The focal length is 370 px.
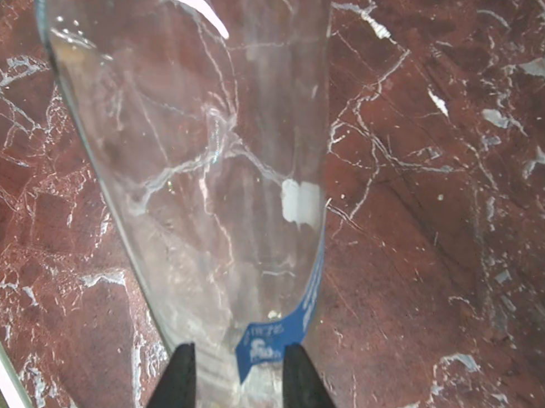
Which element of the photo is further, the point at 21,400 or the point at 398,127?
the point at 21,400

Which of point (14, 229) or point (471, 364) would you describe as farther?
point (14, 229)

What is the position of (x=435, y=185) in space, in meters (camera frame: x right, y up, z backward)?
(0.085, 0.011, -0.209)

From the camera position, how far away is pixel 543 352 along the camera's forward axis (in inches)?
7.97

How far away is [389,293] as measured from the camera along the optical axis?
0.697ft

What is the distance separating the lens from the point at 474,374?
0.678 feet

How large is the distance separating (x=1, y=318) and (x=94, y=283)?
7.4cm

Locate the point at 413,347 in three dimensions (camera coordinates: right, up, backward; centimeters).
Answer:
(7.0, -6.6, -21.1)

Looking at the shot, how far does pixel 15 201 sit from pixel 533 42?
329mm

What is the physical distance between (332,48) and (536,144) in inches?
4.48

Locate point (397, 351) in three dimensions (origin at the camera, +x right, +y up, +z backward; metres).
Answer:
(0.062, -0.069, -0.212)

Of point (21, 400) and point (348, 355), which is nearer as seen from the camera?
point (348, 355)

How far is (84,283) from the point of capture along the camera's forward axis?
0.784ft

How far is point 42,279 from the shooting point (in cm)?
24.4

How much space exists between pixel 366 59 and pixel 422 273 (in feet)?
0.369

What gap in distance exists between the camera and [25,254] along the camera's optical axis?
0.246 metres

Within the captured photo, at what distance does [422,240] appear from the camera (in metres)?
0.210

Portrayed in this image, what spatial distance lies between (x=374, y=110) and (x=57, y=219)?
21.3cm

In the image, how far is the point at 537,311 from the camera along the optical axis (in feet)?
0.665

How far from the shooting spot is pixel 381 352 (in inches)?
8.38

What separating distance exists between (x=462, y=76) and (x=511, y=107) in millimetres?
28
